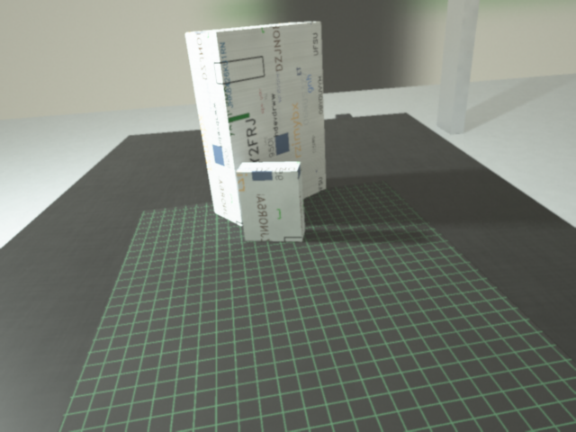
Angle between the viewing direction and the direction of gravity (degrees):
64°
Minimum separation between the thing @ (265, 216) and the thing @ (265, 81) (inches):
0.6 in
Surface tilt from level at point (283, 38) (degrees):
90°
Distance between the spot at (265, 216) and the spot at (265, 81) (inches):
5.8 in
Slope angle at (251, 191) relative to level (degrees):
90°
